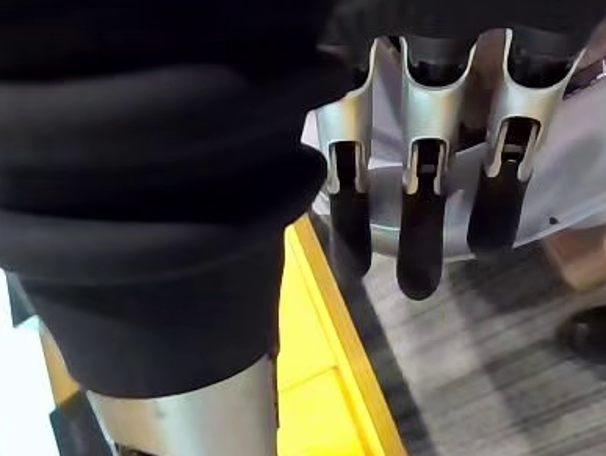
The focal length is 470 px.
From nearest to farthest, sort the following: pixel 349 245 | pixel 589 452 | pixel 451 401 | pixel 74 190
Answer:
pixel 74 190 → pixel 349 245 → pixel 589 452 → pixel 451 401

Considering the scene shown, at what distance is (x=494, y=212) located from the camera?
121mm

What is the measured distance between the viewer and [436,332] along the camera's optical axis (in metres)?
0.619

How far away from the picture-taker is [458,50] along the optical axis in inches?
3.93

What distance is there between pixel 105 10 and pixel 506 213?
10.3 cm

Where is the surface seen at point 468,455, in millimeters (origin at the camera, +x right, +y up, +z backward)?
(211, -289, -565)

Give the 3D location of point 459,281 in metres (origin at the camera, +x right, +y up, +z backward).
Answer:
(0.208, -0.070, -0.614)

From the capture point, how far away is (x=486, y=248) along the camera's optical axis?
0.126 m

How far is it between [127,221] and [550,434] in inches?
24.16

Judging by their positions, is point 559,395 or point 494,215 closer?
point 494,215

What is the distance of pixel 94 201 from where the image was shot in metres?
0.050

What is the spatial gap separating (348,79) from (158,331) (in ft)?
0.127

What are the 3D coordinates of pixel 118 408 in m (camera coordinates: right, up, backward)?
(-0.023, -0.023, -0.061)

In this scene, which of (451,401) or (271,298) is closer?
(271,298)

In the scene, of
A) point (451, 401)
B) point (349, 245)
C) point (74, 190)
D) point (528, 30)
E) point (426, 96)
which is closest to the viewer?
point (74, 190)

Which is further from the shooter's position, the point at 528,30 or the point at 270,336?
the point at 528,30

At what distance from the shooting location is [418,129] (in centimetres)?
12.2

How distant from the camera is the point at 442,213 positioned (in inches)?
5.15

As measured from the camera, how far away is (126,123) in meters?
0.046

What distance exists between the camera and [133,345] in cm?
5.6

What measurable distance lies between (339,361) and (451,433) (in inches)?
9.49

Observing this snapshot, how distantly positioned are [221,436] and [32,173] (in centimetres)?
3.9

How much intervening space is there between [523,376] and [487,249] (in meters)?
0.507
